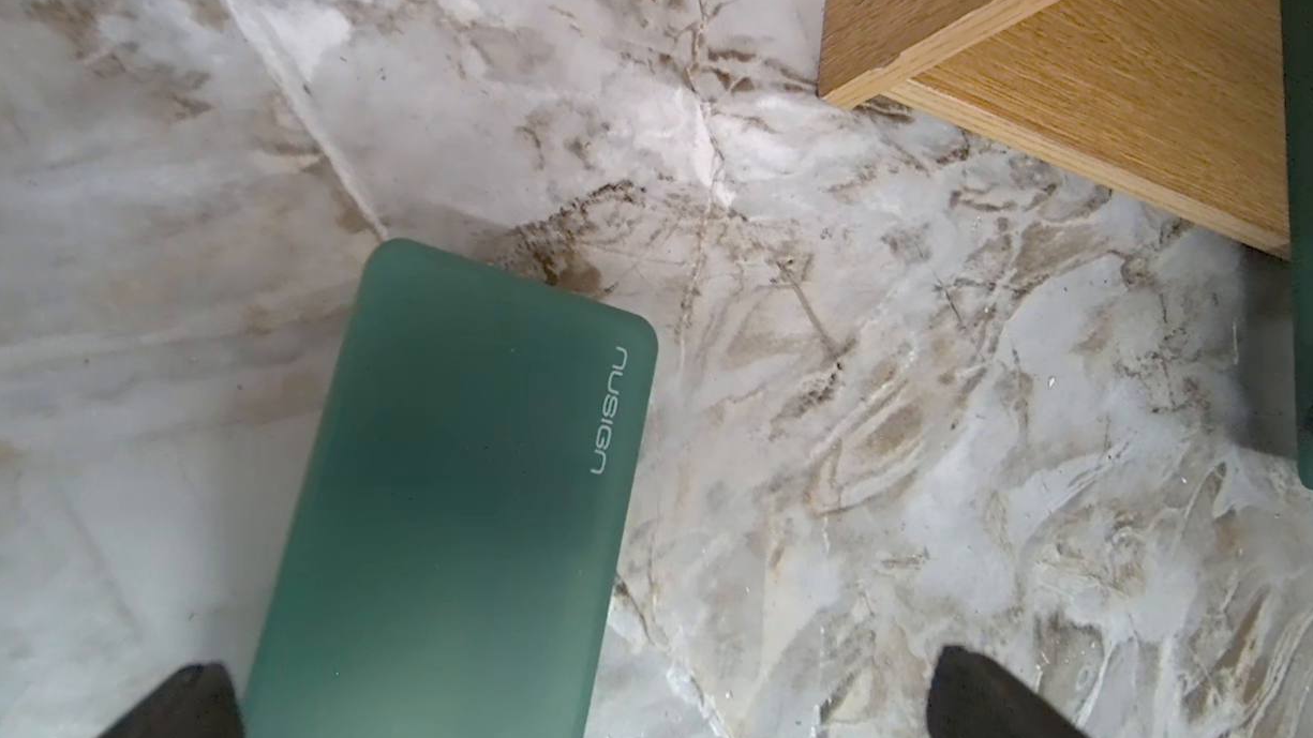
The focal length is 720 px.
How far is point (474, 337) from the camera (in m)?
0.149
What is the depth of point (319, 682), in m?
0.129
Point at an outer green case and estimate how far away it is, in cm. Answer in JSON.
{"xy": [415, 705], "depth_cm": 13.4}
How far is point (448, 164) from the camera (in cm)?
18.0
